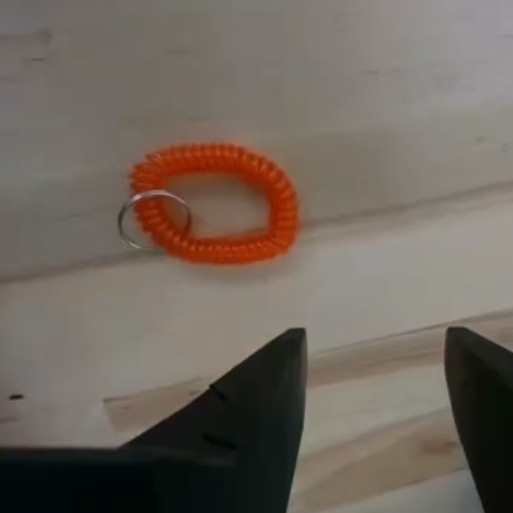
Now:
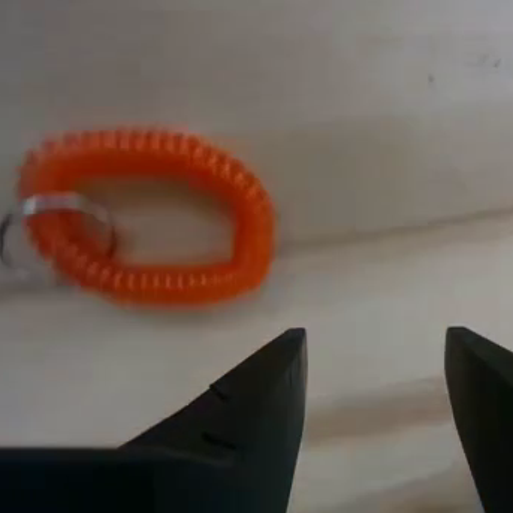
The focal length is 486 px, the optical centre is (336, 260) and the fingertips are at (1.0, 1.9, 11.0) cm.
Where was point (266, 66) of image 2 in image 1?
[289, 96]
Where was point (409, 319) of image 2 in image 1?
[407, 278]
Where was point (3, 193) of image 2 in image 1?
[120, 191]
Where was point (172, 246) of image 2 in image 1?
[228, 223]
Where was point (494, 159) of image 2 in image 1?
[459, 153]
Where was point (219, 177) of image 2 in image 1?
[258, 174]
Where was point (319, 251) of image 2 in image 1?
[332, 225]
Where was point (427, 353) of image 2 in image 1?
[423, 306]
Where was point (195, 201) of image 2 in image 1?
[243, 191]
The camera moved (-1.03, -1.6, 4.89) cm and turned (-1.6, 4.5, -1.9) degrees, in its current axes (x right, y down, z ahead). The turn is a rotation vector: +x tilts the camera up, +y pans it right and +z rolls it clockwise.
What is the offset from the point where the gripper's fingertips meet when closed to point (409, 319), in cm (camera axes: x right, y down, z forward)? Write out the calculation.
Match in image 1: (407, 278)
Lens distortion: small
With the camera's turn undone = (407, 278) rotated by (1.6, -4.5, 1.9) degrees = (368, 266)
Parallax in y = 266 - 319 = -53 px
Pixels from centre = 266 - 260 = 6 px
Depth = (focal length · move down - pixels from centre · move ahead) / parallax = (486 · (-1.6) - 6 · 4.89) / (-53) = (-777.6 - 29.34) / (-53) = -806.94 / (-53) = 15.2 cm
Right of the camera = (x - centre x) · depth / focal length = (409 - 336) · 15.2 / 486 = 2.3 cm
Down from the camera = (y - centre y) · depth / focal length = (319 - 260) · 15.2 / 486 = 1.8 cm
From the fingertips = (right, down, depth) - fingertips = (2.3, 1.8, 15.2) - (1.0, 1.9, 11.0) = (1.3, -0.1, 4.2) cm
Would the fingertips close on that exact spot? no
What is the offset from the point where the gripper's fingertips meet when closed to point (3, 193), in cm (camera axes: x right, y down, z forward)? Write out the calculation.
Match in image 1: (120, 191)
Lens distortion: small
With the camera's turn undone = (120, 191) rotated by (1.6, -4.5, 1.9) degrees = (74, 166)
Parallax in x = 74 - 3 = 71 px
Pixels from centre = 74 - 336 = -262 px
Depth = (focal length · move right - pixels from centre · move ahead) / parallax = (486 · (-1.03) - (-262) · 4.89) / 71 = (-500.58 - (-1281.18)) / 71 = 780.6 / 71 = 11.0 cm
Right of the camera = (x - centre x) · depth / focal length = (3 - 336) · 11.0 / 486 = -7.5 cm
Down from the camera = (y - centre y) · depth / focal length = (193 - 260) · 11.0 / 486 = -1.5 cm
From the fingertips = (right, down, depth) - fingertips = (-7.5, -1.5, 11.0) - (1.0, 1.9, 11.0) = (-8.5, -3.4, 0.0) cm
Would the fingertips close on that exact spot? no
